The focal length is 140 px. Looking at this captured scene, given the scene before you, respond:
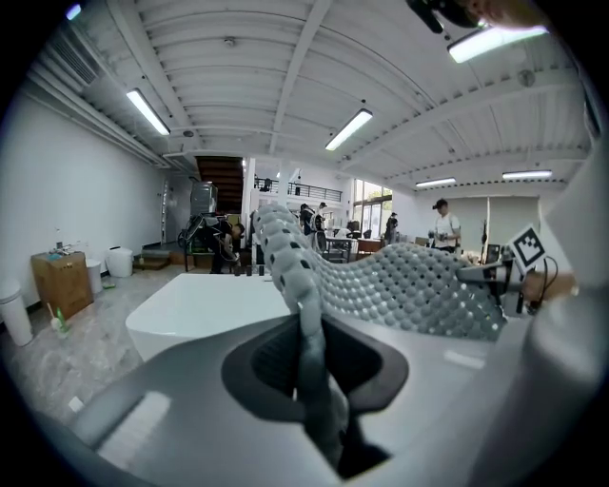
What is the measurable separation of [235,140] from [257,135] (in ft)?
1.834

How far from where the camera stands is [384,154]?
277.0 cm

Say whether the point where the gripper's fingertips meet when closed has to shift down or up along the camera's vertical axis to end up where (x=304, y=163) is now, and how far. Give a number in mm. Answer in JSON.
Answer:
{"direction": "up", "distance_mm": 1967}

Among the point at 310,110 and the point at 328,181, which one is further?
the point at 328,181

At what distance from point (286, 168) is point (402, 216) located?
4594mm

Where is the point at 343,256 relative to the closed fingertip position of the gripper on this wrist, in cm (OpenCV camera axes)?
(100.0, 36.6, 393.6)

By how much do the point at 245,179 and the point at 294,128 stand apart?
63.05 inches

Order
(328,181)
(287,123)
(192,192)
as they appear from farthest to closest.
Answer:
(328,181) → (192,192) → (287,123)

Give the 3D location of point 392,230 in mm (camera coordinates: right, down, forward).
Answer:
(3188, -424, 5031)

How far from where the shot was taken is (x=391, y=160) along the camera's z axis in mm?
2961

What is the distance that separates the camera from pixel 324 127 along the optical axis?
2196 mm

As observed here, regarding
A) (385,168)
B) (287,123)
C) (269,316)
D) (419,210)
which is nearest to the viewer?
(269,316)

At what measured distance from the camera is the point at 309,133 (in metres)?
2.402

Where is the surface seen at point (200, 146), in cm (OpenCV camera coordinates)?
(-236.0, -206.8, 234.6)

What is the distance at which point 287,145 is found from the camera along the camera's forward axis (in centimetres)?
284.9

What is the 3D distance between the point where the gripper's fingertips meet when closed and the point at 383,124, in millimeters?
2906

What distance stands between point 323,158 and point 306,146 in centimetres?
58.8

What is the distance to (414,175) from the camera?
128.64 inches

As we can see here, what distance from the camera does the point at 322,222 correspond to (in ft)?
9.830

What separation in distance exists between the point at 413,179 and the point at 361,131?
2.316 m

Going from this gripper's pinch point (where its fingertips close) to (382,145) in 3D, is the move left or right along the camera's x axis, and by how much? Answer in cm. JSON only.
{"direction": "right", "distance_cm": 132.8}

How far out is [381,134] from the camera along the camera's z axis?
6.924 ft

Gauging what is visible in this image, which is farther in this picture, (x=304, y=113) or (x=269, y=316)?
(x=304, y=113)

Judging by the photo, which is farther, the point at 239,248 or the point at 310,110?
the point at 239,248

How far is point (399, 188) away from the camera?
14.031 feet

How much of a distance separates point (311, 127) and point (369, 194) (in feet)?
11.972

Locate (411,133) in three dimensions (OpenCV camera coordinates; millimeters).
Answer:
(1602, -1693, 1637)
